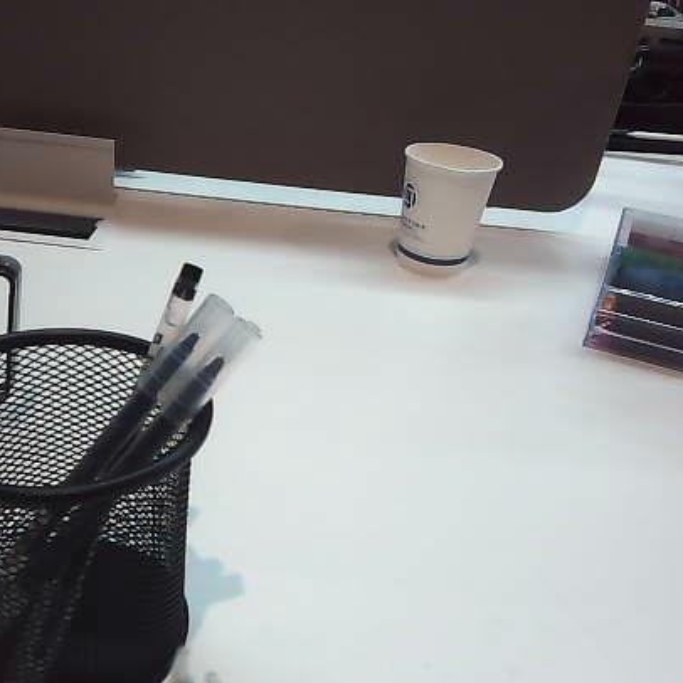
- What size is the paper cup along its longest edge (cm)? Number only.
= 9.7
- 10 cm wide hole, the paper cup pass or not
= Yes.
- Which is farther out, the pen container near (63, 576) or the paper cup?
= paper cup
